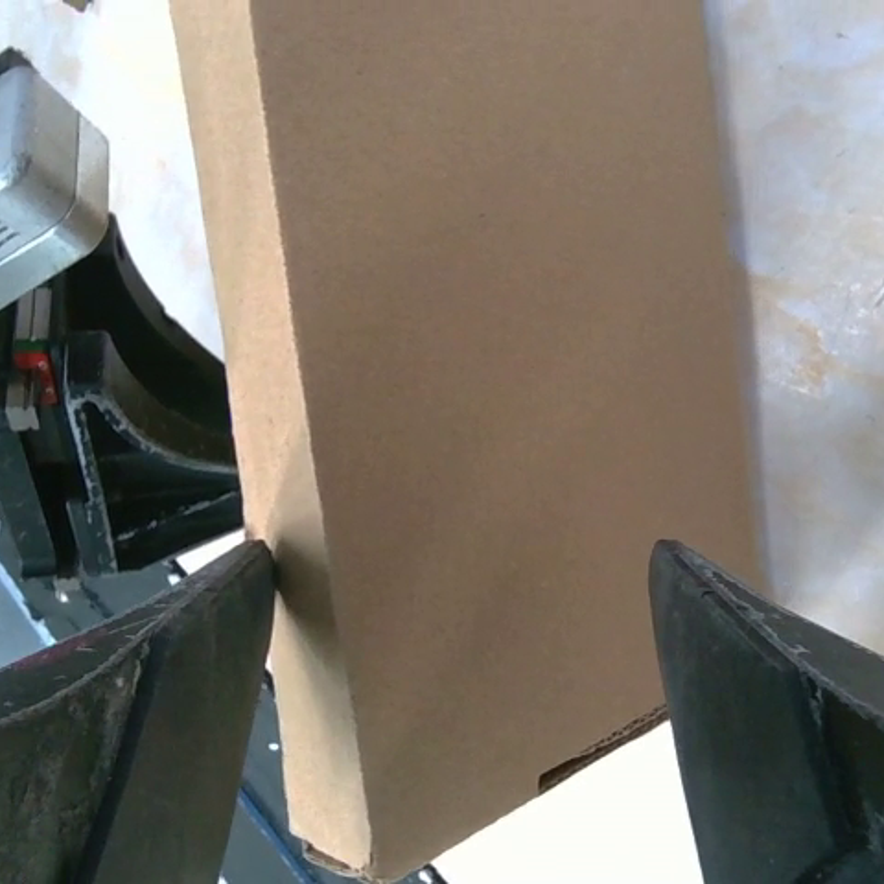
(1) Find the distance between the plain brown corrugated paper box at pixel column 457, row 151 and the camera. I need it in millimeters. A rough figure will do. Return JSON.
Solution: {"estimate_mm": 154}
